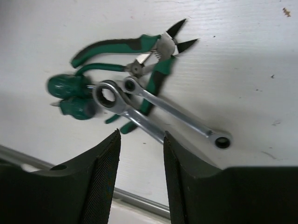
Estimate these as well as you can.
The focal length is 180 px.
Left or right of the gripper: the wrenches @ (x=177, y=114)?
right

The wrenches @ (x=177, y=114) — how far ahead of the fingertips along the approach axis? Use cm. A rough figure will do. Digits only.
5

